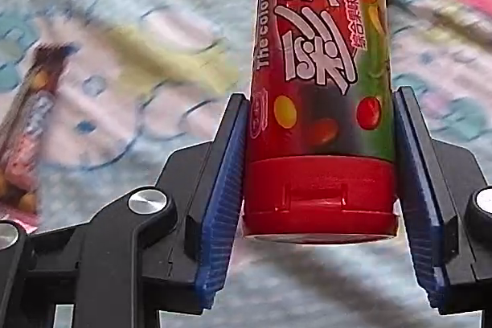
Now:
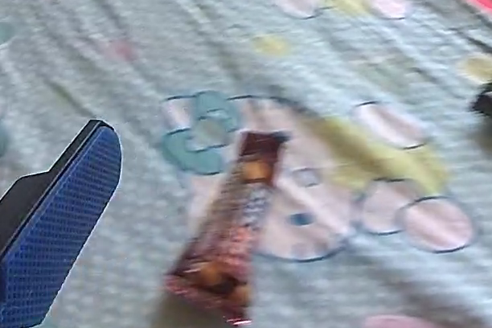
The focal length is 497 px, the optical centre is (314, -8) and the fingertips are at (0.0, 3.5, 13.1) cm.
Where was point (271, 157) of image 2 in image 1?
[55, 66]
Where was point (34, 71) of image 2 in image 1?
out of view
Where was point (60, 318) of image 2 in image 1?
out of view
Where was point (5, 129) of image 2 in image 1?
out of view
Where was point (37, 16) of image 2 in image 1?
out of view
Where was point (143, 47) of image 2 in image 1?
out of view
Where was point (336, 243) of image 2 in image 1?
[119, 149]
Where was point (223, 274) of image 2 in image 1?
[8, 183]
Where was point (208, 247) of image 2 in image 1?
out of view
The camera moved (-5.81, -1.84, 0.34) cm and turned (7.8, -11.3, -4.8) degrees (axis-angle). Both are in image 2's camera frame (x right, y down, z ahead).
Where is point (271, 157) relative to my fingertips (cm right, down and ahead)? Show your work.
Same point in image 1: (55, 66)
Lens distortion: too large to triangulate
Depth by eye ≈ 20.3 cm
Right of the camera ≈ -1.9 cm
Down from the camera ≈ 7.0 cm
Offset = (right, down, depth) - fingertips = (-1.9, 7.0, 20.3) - (0.0, 3.5, 13.1) = (-1.9, 3.5, 7.2) cm
Between the fingers? no
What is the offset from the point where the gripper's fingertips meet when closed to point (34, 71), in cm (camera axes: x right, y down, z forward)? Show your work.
Same point in image 1: out of view, so can't triangulate
Depth by eye ≈ 22.2 cm
Right of the camera ≈ -14.3 cm
Down from the camera ≈ 4.0 cm
Offset = (right, down, depth) - fingertips = (-14.3, 4.0, 22.2) - (0.0, 3.5, 13.1) = (-14.3, 0.5, 9.1) cm
Between the fingers? no
